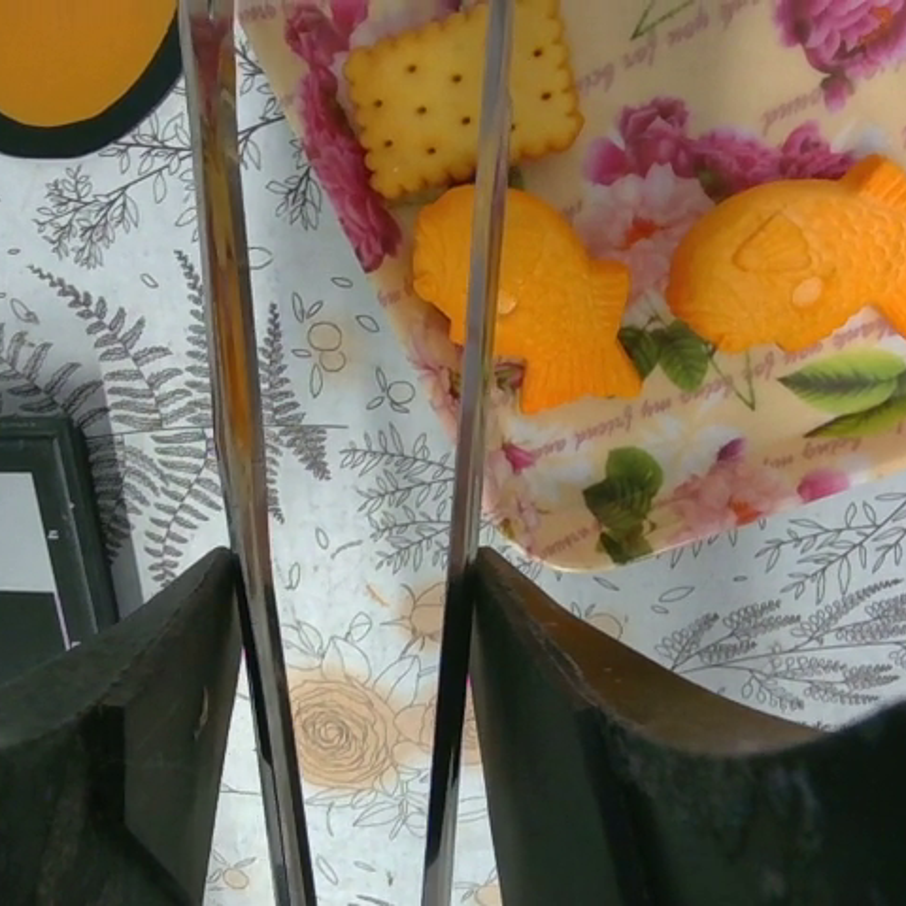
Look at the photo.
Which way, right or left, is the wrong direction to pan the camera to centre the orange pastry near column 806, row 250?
left

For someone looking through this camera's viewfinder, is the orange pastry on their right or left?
right

